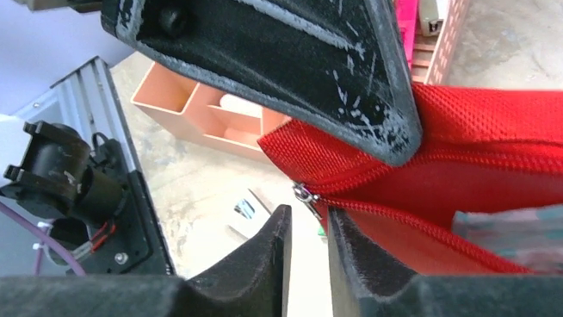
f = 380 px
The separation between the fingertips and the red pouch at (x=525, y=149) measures 80 mm.
